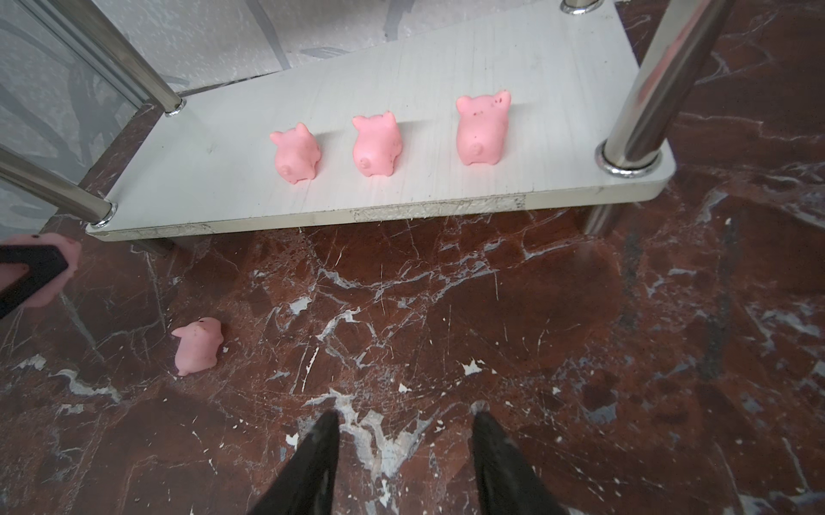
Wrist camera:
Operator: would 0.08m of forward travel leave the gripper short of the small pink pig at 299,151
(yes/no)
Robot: Yes
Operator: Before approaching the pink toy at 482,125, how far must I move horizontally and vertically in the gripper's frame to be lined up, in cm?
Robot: 5cm right, 8cm up
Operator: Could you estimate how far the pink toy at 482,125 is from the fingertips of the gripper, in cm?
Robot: About 16cm
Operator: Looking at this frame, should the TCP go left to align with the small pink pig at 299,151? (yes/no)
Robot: Yes
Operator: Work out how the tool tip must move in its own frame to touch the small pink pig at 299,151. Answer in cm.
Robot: 7cm left, 6cm up, 17cm forward
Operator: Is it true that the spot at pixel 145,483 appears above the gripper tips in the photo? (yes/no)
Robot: No
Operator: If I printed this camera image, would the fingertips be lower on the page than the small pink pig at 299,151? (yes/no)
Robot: Yes
